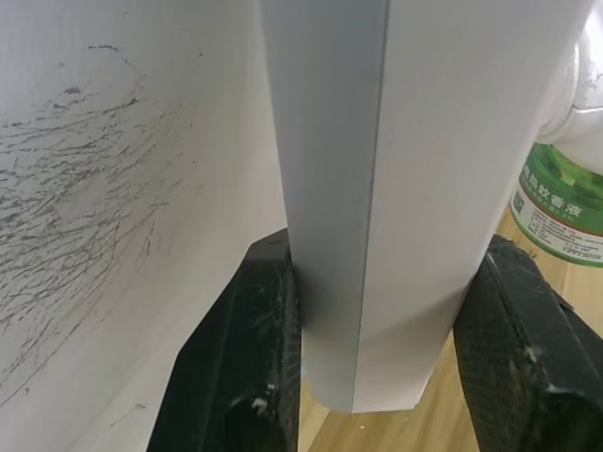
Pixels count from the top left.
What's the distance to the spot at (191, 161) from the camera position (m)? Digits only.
0.120
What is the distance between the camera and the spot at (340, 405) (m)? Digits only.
0.110
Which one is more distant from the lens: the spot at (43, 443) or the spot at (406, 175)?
spot at (43, 443)
